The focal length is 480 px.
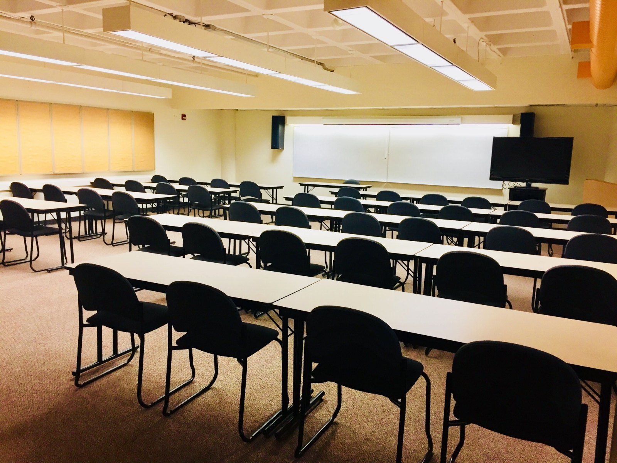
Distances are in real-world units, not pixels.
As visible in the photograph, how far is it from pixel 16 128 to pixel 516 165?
9.48m

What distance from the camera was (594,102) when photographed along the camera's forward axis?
824cm

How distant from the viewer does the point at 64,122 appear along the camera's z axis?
953cm

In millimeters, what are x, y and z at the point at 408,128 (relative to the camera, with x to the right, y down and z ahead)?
(2309, -2371, 11031)

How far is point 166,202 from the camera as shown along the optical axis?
9359mm

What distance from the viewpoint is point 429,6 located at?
5.63 meters

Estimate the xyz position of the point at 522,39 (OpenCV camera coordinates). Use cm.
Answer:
(320, -286, 718)

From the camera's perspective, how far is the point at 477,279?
3.37m

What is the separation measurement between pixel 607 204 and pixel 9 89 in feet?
34.4

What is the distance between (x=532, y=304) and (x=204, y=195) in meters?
6.14

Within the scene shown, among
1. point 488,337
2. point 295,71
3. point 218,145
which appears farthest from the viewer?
point 218,145

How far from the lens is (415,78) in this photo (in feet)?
30.9

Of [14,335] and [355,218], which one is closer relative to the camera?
[14,335]

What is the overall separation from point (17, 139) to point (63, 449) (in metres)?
7.95

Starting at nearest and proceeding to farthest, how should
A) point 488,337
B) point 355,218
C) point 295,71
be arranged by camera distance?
point 488,337
point 355,218
point 295,71

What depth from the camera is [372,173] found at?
1164cm

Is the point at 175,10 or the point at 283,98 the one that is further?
the point at 283,98

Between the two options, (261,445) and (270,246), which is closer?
(261,445)

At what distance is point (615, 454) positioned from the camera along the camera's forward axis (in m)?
1.69

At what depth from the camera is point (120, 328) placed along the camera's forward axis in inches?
113

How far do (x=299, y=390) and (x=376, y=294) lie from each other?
69 centimetres

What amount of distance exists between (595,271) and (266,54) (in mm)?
4965

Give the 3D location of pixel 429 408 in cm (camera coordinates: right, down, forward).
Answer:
(60, 88, 239)
